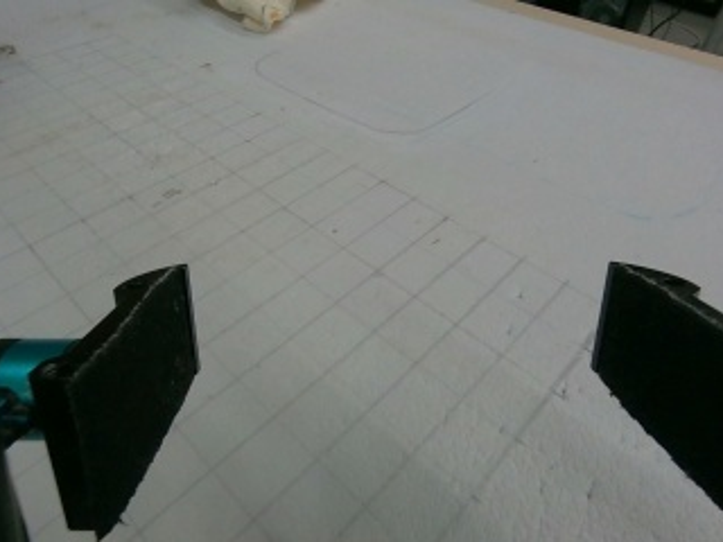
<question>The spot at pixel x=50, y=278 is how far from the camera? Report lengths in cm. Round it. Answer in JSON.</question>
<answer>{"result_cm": 19}</answer>
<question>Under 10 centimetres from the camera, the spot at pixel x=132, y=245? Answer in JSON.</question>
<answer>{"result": false}</answer>
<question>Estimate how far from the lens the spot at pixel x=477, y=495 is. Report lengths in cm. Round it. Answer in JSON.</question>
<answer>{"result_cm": 14}</answer>
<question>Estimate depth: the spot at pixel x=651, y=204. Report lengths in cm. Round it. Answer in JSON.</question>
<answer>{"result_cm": 24}</answer>
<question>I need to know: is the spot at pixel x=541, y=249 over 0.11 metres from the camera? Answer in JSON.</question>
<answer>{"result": true}</answer>
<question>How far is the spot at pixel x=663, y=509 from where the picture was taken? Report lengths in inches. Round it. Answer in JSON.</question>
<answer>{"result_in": 5}</answer>
